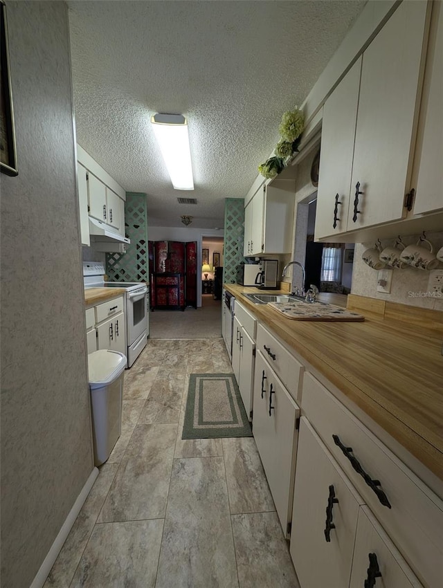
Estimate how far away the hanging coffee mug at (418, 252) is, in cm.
89.5
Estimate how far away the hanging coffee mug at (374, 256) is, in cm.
116.0
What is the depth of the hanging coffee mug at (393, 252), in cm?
103.6
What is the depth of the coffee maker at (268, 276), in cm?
253.3
